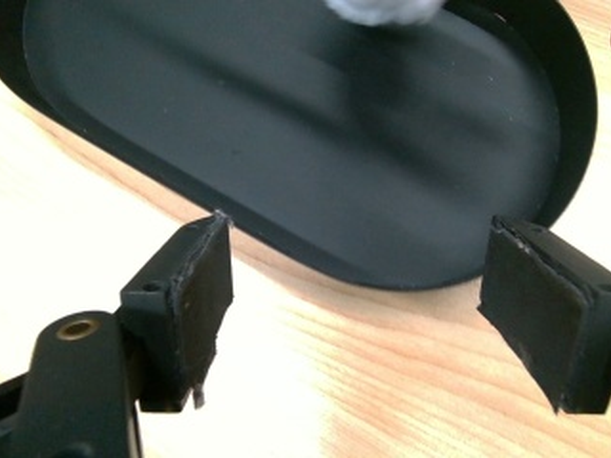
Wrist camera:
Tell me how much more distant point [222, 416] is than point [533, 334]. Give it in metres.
Estimated 0.108 meters.
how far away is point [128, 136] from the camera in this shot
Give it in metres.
The camera is 0.214 meters from point [128, 136].
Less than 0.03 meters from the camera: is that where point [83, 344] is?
no
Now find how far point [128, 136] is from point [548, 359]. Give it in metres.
Roughly 0.206 meters in a straight line.
